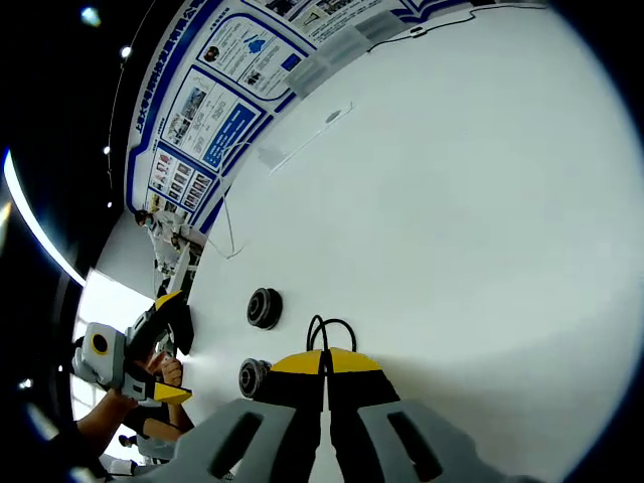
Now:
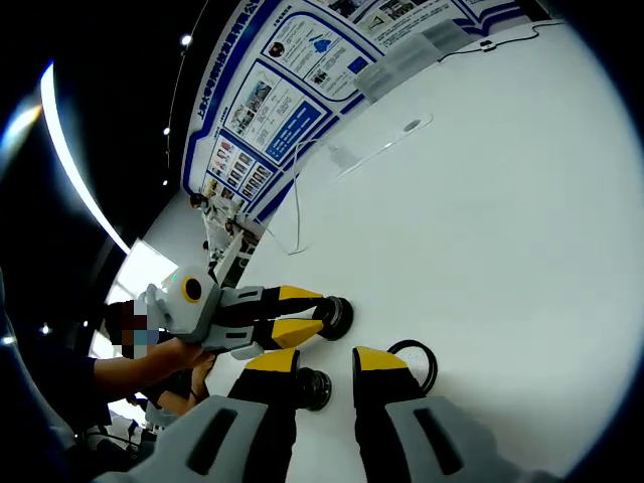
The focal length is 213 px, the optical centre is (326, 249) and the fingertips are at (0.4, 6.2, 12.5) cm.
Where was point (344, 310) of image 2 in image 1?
[272, 299]
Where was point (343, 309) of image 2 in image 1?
[271, 298]
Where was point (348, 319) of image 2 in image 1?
[277, 307]
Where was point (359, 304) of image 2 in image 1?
[290, 292]
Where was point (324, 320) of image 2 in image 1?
[255, 312]
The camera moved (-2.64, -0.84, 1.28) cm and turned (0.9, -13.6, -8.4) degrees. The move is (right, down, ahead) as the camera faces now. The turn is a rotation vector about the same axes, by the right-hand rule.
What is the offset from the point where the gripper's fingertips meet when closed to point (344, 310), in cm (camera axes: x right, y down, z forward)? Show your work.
Same point in image 1: (272, 299)
Lens distortion: too large to triangulate
Depth by eye: about 19.3 cm
Right of the camera: about 1.7 cm
Down from the camera: about 5.7 cm
Offset = (right, down, depth) - fingertips = (1.7, 5.7, 19.3) - (0.4, 6.2, 12.5) = (1.3, -0.5, 6.8) cm
Would closing now pinch that exact spot? no
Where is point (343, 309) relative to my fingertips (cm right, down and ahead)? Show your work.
Same point in image 1: (271, 298)
Lens distortion: too large to triangulate
Depth by eye: about 19.3 cm
Right of the camera: about 1.6 cm
Down from the camera: about 5.6 cm
Offset = (right, down, depth) - fingertips = (1.6, 5.6, 19.3) - (0.4, 6.2, 12.5) = (1.2, -0.6, 6.8) cm
Would closing now pinch that exact spot? no
